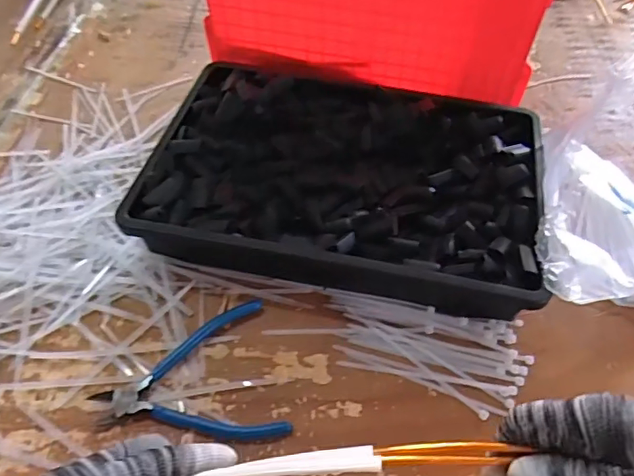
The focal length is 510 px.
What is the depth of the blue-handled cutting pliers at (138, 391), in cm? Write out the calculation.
Opposite edges: (87, 398), (292, 431)
Physical size across the view ~ 16.6 cm
Size in the image = sqrt((292 - 87)**2 + (431 - 398)**2) = 208 px
Distance = focal length * physical size / size in the image = 510 * 16.6 / 208 = 40.7 cm
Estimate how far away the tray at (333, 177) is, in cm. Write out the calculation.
Opposite edges: (116, 209), (542, 274)
Physical size across the view ~ 43.1 cm
Size in the image = sqrt((542 - 116)**2 + (274 - 209)**2) = 431 px
Distance = focal length * physical size / size in the image = 510 * 43.1 / 431 = 51.0 cm
